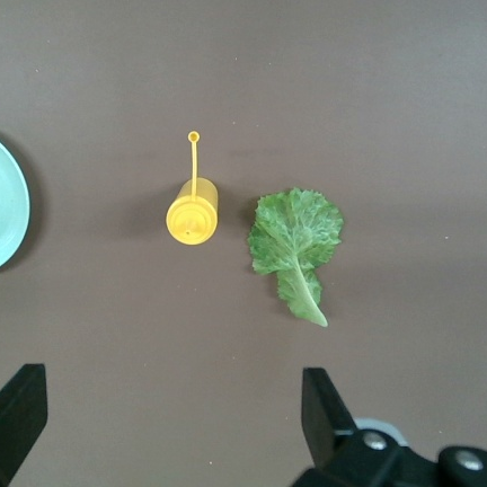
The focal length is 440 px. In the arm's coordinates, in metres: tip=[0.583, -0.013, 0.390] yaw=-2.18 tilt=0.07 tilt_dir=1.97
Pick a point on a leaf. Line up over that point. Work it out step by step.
Leaf: pixel (292, 239)
Going straight down, the gripper lands at: (202, 237)
Offset right in the image ≈ 0.103 m
Offset up in the image ≈ -0.033 m
Image right, in the arm's axes = (cos(yaw), sin(yaw)) = (cos(-2.18), sin(-2.18)) = (-0.572, -0.820)
Image up, in the arm's axes = (-sin(yaw), cos(yaw)) = (0.820, -0.572)
Move = offset right × image right + offset up × image up = 0.103 × (-0.572, -0.820) + (-0.033) × (0.820, -0.572) = (-0.086, -0.066) m
Goal = tip + move = (0.583, -0.013) + (-0.086, -0.066) = (0.497, -0.079) m
Distance to move = √((-0.086)² + (-0.066)²) = 0.108 m
Already lined up (within 0.02 m)? 0.108 ≥ 0.02, so no
